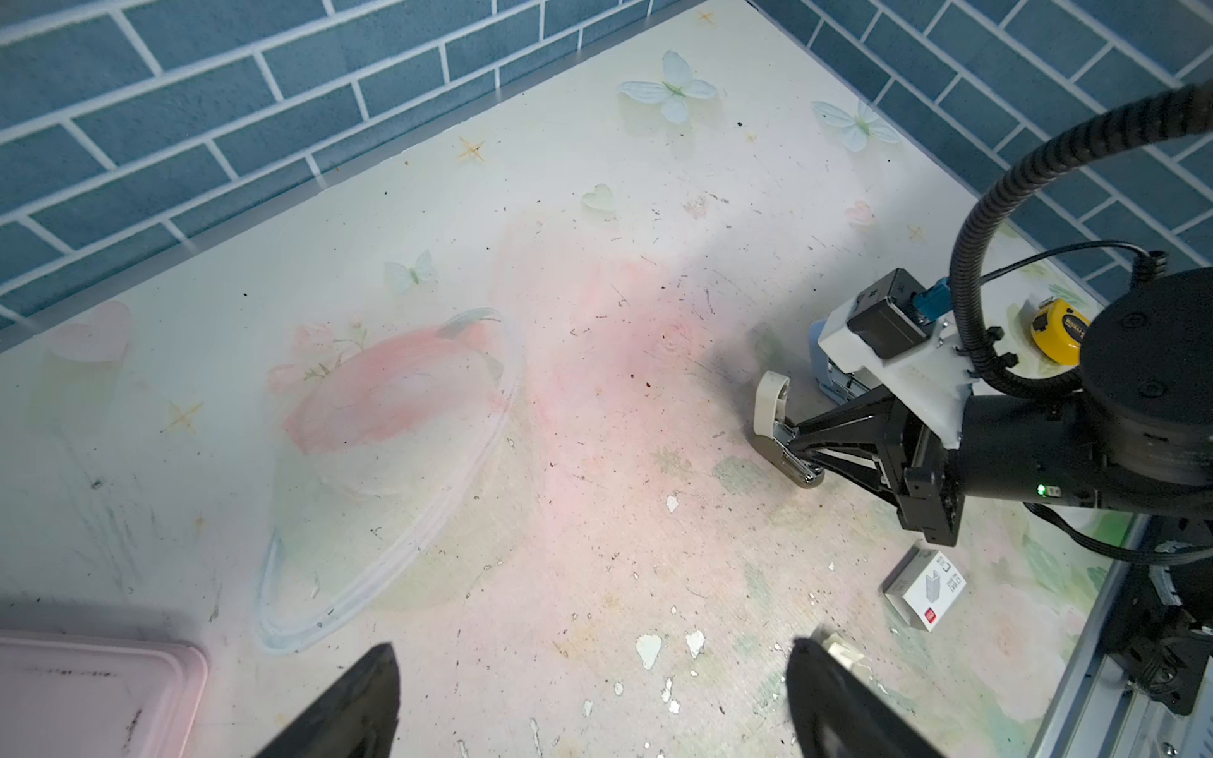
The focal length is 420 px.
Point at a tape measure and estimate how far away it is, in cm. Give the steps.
Location: (1059, 324)
Edges: (1050, 358), (1066, 302)
Apparent size = sqrt((1066 - 1050)^2 + (358 - 302)^2) = 58 px
Physical size ≈ 5.6 cm
Distance from the camera = focal length * physical size / apparent size = 420 * 5.6 / 58 = 40.6 cm
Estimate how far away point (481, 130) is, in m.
0.44
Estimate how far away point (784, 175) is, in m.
0.48
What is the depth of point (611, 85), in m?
0.48
